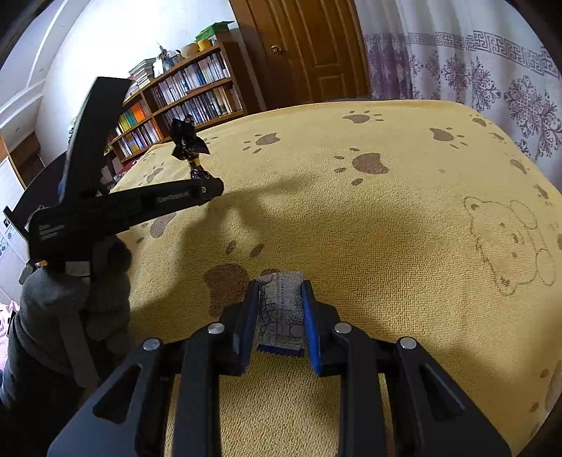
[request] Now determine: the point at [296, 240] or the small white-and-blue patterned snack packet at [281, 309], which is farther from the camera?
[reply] The point at [296, 240] is farther.
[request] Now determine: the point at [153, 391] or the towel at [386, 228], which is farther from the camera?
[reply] The towel at [386, 228] is farther.
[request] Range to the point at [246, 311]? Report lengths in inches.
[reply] I'd say 3.5 inches.
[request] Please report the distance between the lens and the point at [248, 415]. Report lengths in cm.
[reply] It's roughly 8.7 centimetres from the lens.
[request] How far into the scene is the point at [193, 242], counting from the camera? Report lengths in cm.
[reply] Its depth is about 19.6 centimetres.
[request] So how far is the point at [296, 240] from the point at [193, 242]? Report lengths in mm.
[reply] About 101 millimetres, straight-line.
